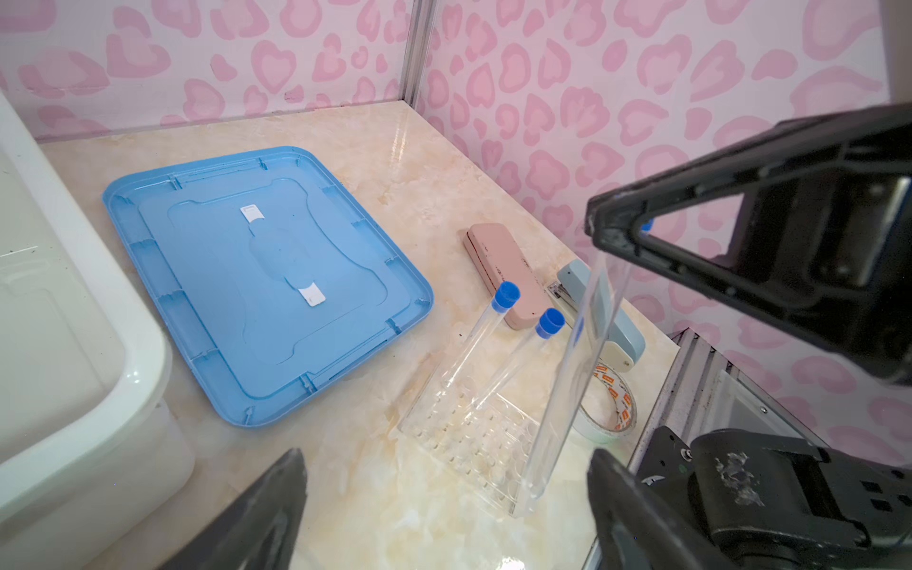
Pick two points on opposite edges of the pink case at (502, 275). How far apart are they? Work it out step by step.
Physical span ~ 7.0 cm
Edge pixels: (485, 285), (527, 262)
Span in the image = sqrt((527 - 485)**2 + (285 - 262)**2) = 48 px
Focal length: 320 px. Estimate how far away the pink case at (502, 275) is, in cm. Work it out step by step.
Depth = focal length * physical span / span in the image = 320 * 7.0 / 48 = 46.7 cm
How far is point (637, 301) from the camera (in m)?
0.581
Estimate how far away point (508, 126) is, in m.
0.631
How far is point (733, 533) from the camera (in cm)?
22.0
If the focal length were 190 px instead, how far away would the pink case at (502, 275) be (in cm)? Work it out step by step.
Depth = focal length * physical span / span in the image = 190 * 7.0 / 48 = 27.7 cm
